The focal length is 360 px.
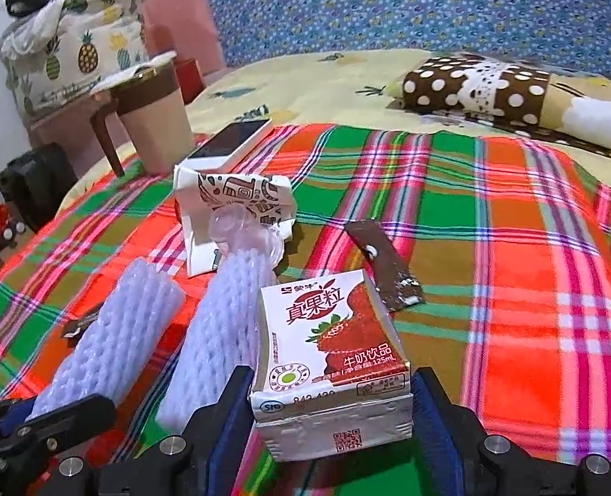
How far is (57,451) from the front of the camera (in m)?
0.101

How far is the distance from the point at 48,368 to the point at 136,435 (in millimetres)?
108

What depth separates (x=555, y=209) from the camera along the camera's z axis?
225 mm

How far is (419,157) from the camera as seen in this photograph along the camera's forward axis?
301 millimetres

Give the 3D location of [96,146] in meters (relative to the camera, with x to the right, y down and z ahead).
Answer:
(-0.668, -0.341, 0.980)

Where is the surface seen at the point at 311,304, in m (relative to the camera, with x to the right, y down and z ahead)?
(0.002, 0.022, 0.140)

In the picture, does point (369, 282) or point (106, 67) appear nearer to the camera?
point (369, 282)

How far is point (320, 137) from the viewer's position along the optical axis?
1.209 feet

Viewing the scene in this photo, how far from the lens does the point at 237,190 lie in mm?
230

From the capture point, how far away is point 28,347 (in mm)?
220

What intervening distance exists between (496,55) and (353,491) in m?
1.355

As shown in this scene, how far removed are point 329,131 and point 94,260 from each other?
26.9cm

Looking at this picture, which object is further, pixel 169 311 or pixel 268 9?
pixel 268 9

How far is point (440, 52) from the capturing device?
1.076m

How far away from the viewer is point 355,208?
10.76 inches

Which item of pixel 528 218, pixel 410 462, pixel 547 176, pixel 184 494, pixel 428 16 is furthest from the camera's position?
pixel 428 16

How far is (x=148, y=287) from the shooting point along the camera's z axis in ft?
0.545

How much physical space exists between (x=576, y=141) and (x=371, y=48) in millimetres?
913

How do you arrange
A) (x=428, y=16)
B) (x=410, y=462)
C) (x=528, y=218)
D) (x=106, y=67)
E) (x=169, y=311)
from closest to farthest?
1. (x=410, y=462)
2. (x=169, y=311)
3. (x=528, y=218)
4. (x=106, y=67)
5. (x=428, y=16)

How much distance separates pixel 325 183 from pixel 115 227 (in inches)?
8.35

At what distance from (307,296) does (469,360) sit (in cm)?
8.5

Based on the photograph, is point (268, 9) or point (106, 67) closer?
point (106, 67)

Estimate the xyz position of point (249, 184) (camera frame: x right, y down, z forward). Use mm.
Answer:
(-37, -42, 229)
